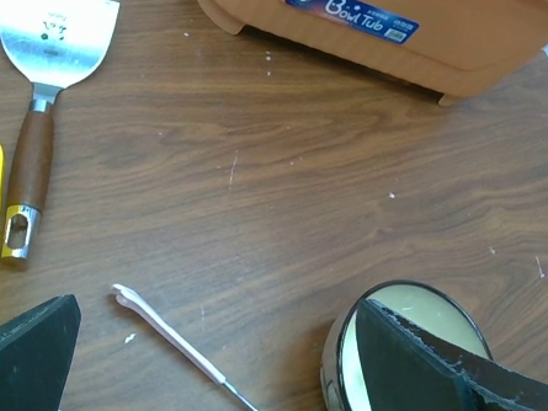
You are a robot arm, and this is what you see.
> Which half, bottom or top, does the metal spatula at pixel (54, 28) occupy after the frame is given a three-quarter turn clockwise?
bottom
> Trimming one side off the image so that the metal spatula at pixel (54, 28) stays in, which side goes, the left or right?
right
